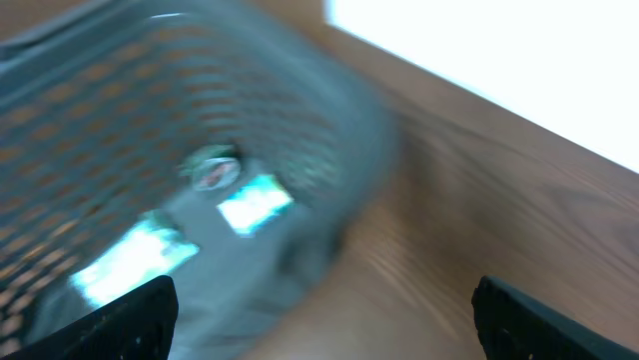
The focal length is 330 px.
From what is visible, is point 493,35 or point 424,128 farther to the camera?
point 424,128

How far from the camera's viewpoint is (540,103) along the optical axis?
1.564ft

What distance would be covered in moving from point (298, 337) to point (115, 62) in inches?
14.11

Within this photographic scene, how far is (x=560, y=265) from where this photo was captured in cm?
40.8

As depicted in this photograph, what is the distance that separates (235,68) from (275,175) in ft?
0.512

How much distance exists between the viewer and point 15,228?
337mm

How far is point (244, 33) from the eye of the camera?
27.5 cm

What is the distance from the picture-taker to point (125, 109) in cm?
33.8

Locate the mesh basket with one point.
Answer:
(131, 131)

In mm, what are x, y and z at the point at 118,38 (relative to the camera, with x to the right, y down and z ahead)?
(-187, -131, 295)

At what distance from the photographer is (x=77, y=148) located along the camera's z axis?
13.00 inches

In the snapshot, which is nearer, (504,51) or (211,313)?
(211,313)

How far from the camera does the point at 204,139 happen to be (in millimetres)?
432

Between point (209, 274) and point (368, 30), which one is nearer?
point (209, 274)

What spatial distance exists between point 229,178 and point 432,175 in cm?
29.9

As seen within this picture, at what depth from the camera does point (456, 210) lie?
1.500 ft

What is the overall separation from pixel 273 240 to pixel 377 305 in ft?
0.511

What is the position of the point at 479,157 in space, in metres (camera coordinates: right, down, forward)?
(0.242, -0.035, 0.495)
